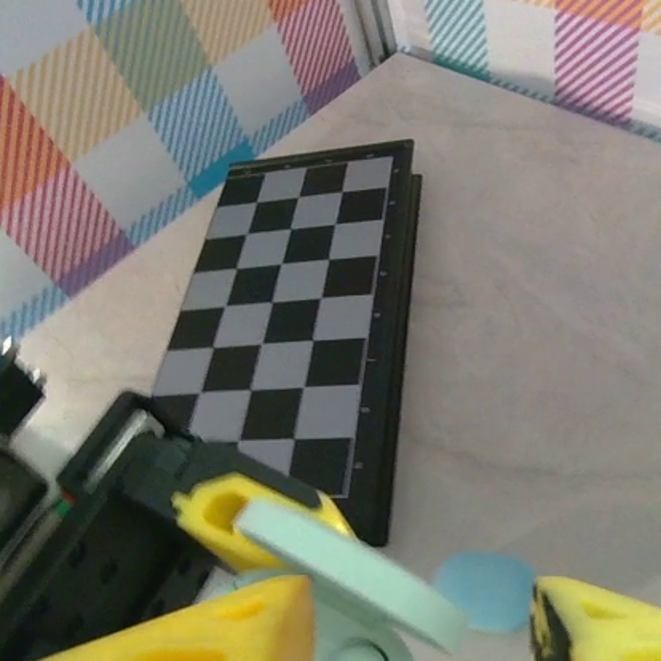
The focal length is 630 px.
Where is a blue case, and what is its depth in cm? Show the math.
Pixel: (486, 591)
Endpoints: (475, 628), (487, 553)
Size in the image = √((487 - 475)² + (628 - 553)²) = 76 px
True size ≈ 4.1 cm
Depth = focal length · true size / size in the image = 630 · 4.1 / 76 = 34.0 cm
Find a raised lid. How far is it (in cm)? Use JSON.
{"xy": [364, 575], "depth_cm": 13.0}
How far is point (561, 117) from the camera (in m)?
0.604
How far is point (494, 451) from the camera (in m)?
0.422
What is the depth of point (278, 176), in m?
0.571
